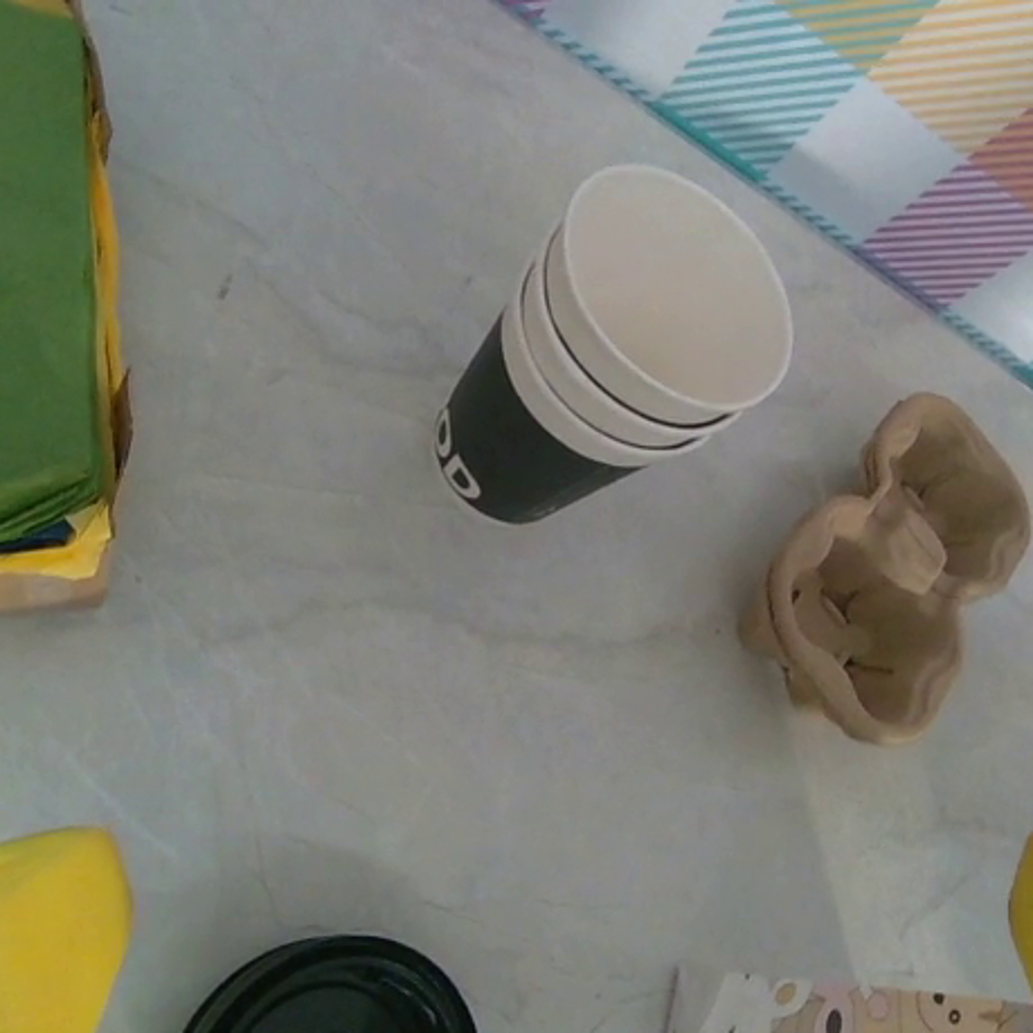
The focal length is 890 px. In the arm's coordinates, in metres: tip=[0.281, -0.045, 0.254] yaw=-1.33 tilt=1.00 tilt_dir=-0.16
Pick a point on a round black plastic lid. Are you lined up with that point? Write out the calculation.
Round black plastic lid: at (322, 1007)
Where the gripper would land if it went straight down: (185, 926)
Gap right in the image ≈ 0.039 m
Gap up in the image ≈ -0.023 m
Image right, in the arm's axes = (cos(yaw), sin(yaw)) = (cos(-1.33), sin(-1.33)) = (0.238, -0.971)
Image up, in the arm's axes = (-sin(yaw), cos(yaw)) = (0.971, 0.238)
Move = gap right · image right + gap up · image up = 0.039 · (0.238, -0.971) + (-0.023) · (0.971, 0.238) = (-0.013, -0.043) m
New position = tip + move = (0.281, -0.045) + (-0.013, -0.043) = (0.268, -0.088) m
Distance to move = √((-0.013)² + (-0.043)²) = 0.045 m
Lined up (within 0.02 m)? 0.045 ≥ 0.02, so no
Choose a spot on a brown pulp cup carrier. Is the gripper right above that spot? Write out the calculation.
Brown pulp cup carrier: at (874, 575)
Where the gripper would land if it went straight down: (185, 926)
Gap right in the image ≈ 0.291 m
Gap up in the image ≈ 0.161 m
Image right, in the arm's axes = (cos(yaw), sin(yaw)) = (cos(-1.33), sin(-1.33)) = (0.238, -0.971)
Image up, in the arm's axes = (-sin(yaw), cos(yaw)) = (0.971, 0.238)
Move = gap right · image right + gap up · image up = 0.291 · (0.238, -0.971) + 0.161 · (0.971, 0.238) = (0.226, -0.244) m
New position = tip + move = (0.281, -0.045) + (0.226, -0.244) = (0.507, -0.289) m
Distance to move = √(0.226² + (-0.244)²) = 0.333 m
Lined up (within 0.02 m)? 0.333 ≥ 0.02, so no
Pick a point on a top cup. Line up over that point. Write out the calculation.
Top cup: at (669, 298)
Where the gripper would land if it went straight down: (185, 926)
Gap right in the image ≈ 0.101 m
Gap up in the image ≈ 0.192 m
Image right, in the arm's axes = (cos(yaw), sin(yaw)) = (cos(-1.33), sin(-1.33)) = (0.238, -0.971)
Image up, in the arm's axes = (-sin(yaw), cos(yaw)) = (0.971, 0.238)
Move = gap right · image right + gap up · image up = 0.101 · (0.238, -0.971) + 0.192 · (0.971, 0.238) = (0.210, -0.052) m
New position = tip + move = (0.281, -0.045) + (0.210, -0.052) = (0.491, -0.097) m
Distance to move = √(0.210² + (-0.052)²) = 0.216 m
Lined up already (within 0.02 m)? 0.216 ≥ 0.02, so no
